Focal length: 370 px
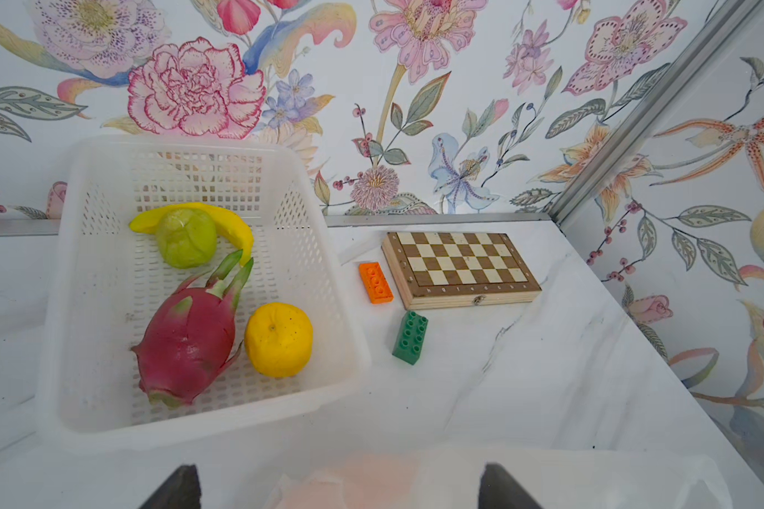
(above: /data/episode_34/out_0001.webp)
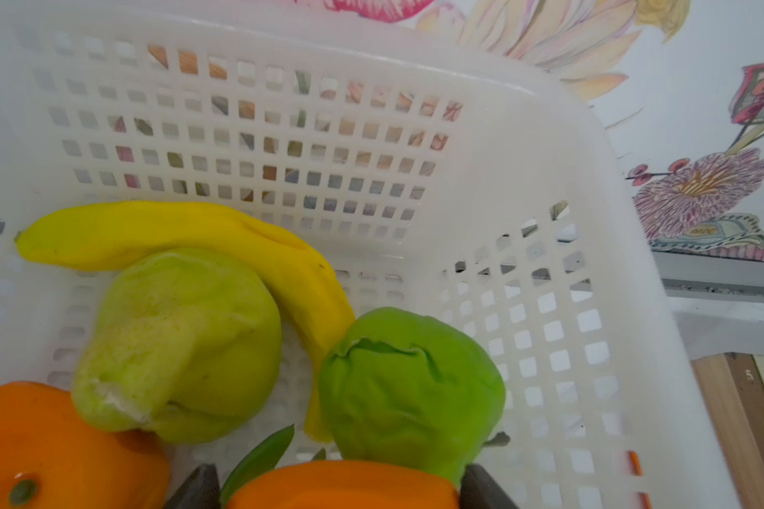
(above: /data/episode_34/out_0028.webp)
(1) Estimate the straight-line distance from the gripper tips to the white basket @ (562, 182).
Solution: 0.128 meters
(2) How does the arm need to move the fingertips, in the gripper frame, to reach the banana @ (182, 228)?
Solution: left by 0.065 meters / up by 0.034 meters / forward by 0.089 meters
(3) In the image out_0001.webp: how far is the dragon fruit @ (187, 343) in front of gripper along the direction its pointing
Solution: 0.218 meters
